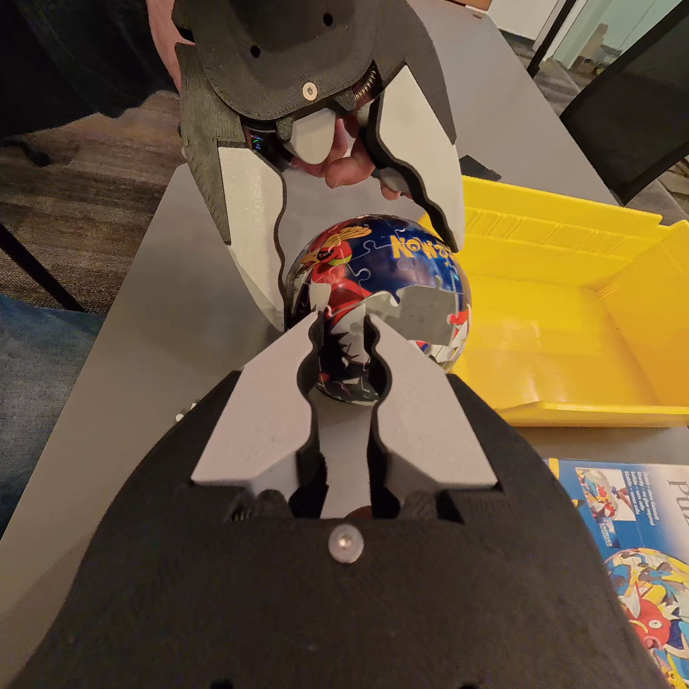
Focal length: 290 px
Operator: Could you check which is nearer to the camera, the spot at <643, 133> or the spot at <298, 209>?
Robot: the spot at <298, 209>
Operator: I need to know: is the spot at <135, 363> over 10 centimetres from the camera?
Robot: yep
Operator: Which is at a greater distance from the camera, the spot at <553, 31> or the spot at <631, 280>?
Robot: the spot at <553, 31>
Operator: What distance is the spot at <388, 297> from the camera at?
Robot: 14.6 centimetres
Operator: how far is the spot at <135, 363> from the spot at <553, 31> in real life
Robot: 180.3 centimetres
